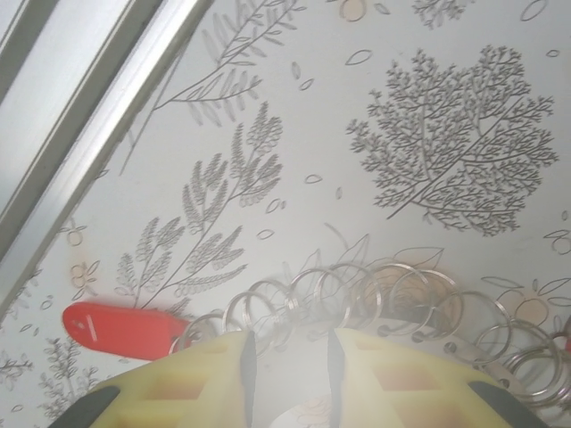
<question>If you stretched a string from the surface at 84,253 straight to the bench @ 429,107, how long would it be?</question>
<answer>130 mm</answer>
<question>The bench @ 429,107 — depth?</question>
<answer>108 mm</answer>
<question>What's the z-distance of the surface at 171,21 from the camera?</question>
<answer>111 mm</answer>
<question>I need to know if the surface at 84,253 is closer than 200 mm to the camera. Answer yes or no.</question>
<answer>Yes</answer>
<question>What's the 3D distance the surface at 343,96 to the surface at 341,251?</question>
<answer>51 mm</answer>
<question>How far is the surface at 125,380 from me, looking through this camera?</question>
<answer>67 mm</answer>
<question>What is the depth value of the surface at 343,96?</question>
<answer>110 mm</answer>
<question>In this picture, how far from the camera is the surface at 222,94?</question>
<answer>113 mm</answer>
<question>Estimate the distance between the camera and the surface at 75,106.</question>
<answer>120 mm</answer>
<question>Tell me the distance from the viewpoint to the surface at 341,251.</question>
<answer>118 mm</answer>
